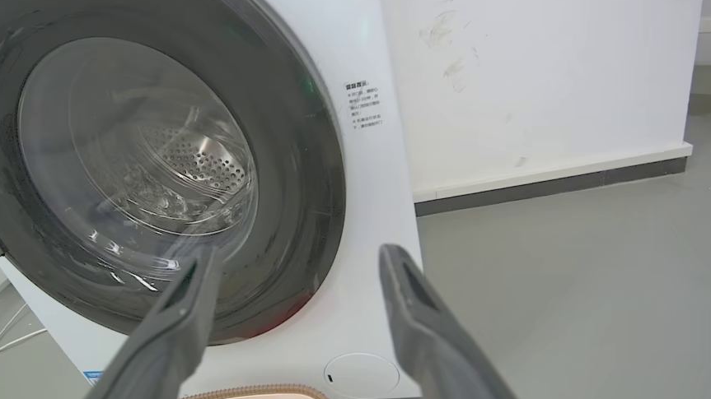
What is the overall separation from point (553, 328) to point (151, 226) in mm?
706

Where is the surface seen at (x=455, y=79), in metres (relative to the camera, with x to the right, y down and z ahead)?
(0.222, -0.275, 1.012)

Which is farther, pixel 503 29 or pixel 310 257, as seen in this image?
pixel 503 29

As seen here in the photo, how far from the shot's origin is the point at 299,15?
38.8 cm

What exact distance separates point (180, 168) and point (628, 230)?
3.052ft

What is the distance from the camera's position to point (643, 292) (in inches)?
31.68

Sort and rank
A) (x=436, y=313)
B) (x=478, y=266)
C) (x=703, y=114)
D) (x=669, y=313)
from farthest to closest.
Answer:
(x=703, y=114) → (x=478, y=266) → (x=669, y=313) → (x=436, y=313)

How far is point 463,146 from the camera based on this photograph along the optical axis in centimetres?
108.7

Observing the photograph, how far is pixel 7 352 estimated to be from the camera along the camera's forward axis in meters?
0.976

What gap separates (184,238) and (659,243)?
0.924 m

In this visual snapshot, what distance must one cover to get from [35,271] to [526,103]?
3.421 ft

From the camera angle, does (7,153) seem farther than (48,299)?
No

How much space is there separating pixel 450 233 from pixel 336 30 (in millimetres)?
775

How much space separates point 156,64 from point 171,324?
0.422m

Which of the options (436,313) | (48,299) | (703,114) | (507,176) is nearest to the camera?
(436,313)

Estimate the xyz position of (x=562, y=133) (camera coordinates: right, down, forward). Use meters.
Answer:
(0.487, -0.155, 1.075)

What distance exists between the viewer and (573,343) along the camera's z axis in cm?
73.1

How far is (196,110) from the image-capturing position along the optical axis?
47.0cm

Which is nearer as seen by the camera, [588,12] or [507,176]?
[588,12]

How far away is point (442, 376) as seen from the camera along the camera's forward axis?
0.076 meters

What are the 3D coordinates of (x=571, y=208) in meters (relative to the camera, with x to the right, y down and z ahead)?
(0.514, 0.025, 1.074)

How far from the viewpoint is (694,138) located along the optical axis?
1250 mm

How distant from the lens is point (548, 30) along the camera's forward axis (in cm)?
96.9
